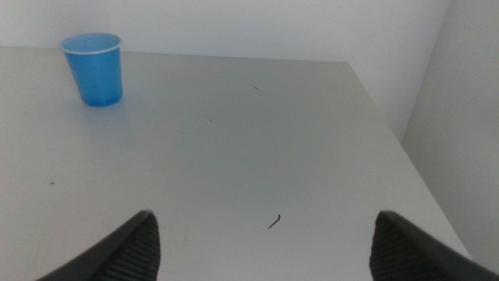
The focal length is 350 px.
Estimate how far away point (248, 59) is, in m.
0.632
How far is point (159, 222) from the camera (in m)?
0.304
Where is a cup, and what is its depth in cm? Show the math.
Position in the image: (90, 49)
Edge pixels: (91, 33), (91, 105)
Size in the image = 105 - 33 = 72 px
Real size ≈ 9.4 cm
Depth = focal length * real size / size in the image = 350 * 9.4 / 72 = 45.7 cm
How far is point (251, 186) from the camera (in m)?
0.351
